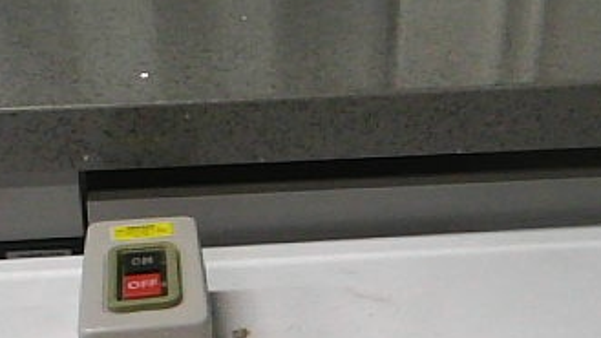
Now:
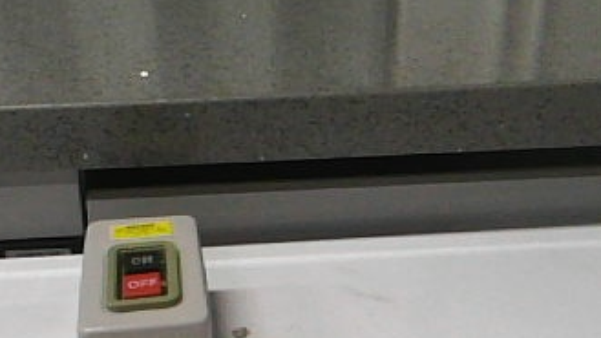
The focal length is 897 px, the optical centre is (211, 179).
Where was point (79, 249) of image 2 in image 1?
[80, 250]
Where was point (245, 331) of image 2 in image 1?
[245, 332]
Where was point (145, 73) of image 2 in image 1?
[145, 75]
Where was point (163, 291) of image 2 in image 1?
[163, 292]
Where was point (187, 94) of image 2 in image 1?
[187, 95]
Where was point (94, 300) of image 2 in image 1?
[94, 301]
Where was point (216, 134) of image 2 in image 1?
[216, 135]
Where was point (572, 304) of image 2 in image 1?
[572, 304]
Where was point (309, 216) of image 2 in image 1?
[309, 217]
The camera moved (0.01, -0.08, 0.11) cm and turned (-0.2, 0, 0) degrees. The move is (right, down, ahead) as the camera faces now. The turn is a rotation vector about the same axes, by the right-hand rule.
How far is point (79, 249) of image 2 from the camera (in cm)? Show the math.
In image 1: (80, 250)
Lens distortion: small
Without the rotation = (80, 250) rotated by (0.2, 0, 0) degrees = (80, 247)
Shift in y = 247 - 249 = -2 px, too small to triangulate
Estimated depth ≈ 54.9 cm
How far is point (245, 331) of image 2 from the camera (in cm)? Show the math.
In image 1: (245, 332)
Lens distortion: small
Without the rotation = (245, 332) rotated by (0.2, 0, 0) degrees = (245, 329)
Shift in y = 329 - 331 = -2 px, too small to triangulate
Estimated depth ≈ 46.4 cm
